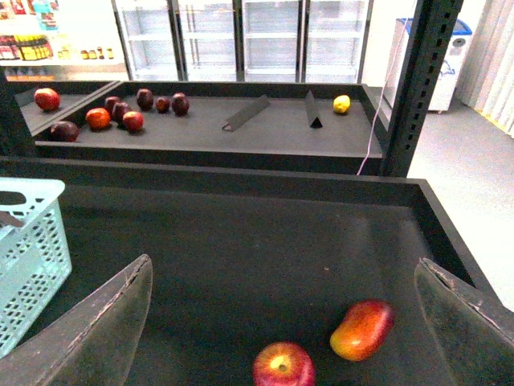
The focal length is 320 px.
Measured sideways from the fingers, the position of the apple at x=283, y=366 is 25 millimeters to the right.
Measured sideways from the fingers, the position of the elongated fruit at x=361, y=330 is 141 millimeters to the right.
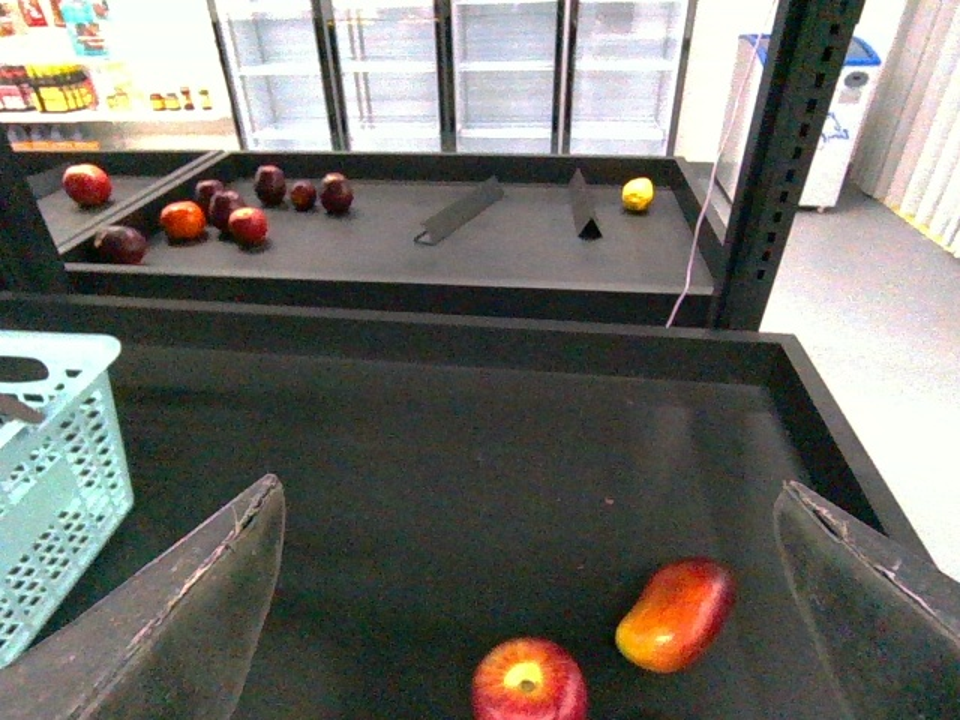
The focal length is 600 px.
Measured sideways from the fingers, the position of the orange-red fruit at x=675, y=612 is 142 millimeters to the right.
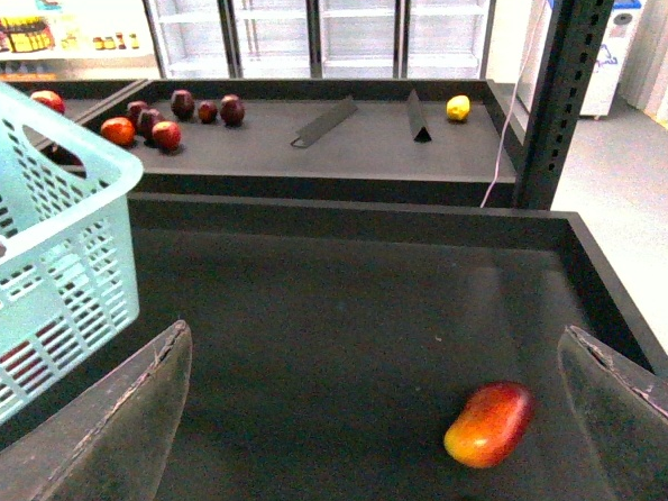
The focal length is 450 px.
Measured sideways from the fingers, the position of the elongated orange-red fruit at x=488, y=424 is 146 millimeters to the right.
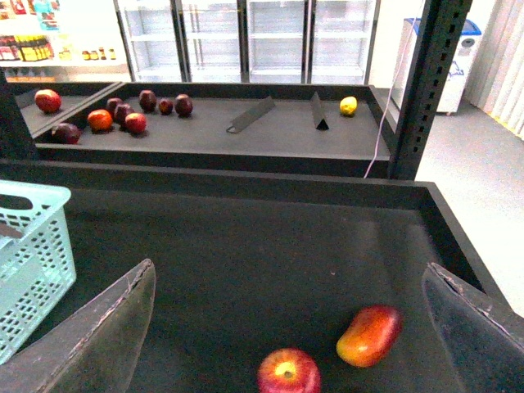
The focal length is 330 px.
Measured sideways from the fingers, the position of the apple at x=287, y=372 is 24 millimeters to the right.
